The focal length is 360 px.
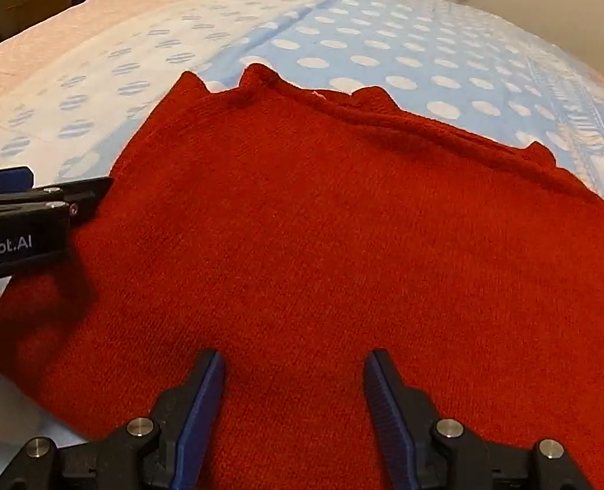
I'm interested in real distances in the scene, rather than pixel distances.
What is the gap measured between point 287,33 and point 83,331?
407 millimetres

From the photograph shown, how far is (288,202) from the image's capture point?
6.45 inches

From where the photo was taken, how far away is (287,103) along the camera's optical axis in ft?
0.76

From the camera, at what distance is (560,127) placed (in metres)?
0.33

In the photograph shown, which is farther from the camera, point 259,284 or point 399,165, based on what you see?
point 399,165

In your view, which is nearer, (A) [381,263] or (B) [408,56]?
(A) [381,263]

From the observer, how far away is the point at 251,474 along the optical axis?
0.09 metres

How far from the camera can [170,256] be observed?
0.14 meters

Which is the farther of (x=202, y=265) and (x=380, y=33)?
(x=380, y=33)

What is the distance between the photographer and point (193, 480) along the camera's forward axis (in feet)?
0.22

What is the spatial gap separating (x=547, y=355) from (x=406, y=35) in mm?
485

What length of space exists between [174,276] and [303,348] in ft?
0.18

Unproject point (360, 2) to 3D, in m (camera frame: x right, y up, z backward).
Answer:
(0.110, 0.446, -0.547)

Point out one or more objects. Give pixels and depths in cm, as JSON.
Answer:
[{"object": "blue bedspread", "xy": [433, 55], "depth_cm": 40.0}]

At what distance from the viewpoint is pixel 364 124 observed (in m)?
0.22

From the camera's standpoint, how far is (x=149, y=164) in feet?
0.55

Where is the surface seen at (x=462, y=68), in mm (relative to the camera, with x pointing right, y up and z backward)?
(201, 222, -380)

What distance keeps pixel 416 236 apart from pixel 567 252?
0.344 feet
